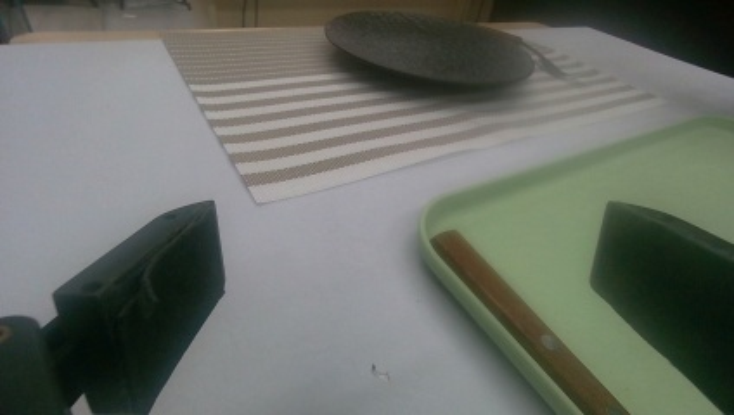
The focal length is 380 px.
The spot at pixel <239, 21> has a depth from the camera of 140.6 centimetres.
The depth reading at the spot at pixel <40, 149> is 20.2 centimetres.
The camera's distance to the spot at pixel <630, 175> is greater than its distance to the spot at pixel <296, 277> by 10.1 centimetres.
